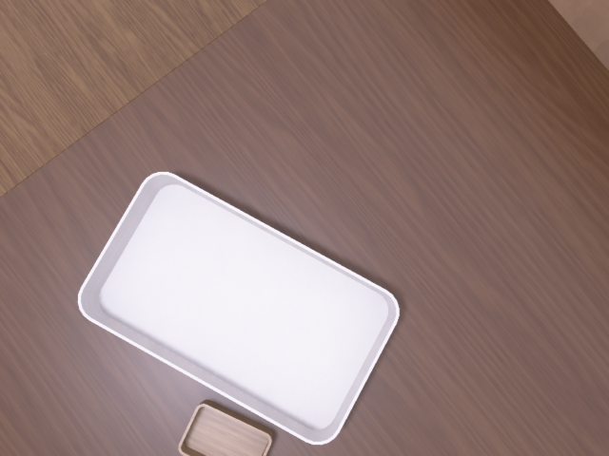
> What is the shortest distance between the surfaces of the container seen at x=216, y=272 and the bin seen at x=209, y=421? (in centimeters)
2.1 centimeters
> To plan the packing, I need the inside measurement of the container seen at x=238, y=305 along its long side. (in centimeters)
34.9 centimeters
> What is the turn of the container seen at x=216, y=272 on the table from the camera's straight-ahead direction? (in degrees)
66 deg
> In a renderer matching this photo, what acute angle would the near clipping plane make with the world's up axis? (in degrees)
84 deg
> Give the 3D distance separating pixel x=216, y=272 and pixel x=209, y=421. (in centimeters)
19.3 centimeters
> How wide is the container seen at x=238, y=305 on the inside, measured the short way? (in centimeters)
19.8 centimeters
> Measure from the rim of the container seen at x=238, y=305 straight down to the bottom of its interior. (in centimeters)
7.0 centimeters
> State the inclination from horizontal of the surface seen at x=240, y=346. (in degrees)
0 deg
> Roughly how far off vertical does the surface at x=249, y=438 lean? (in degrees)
90 deg
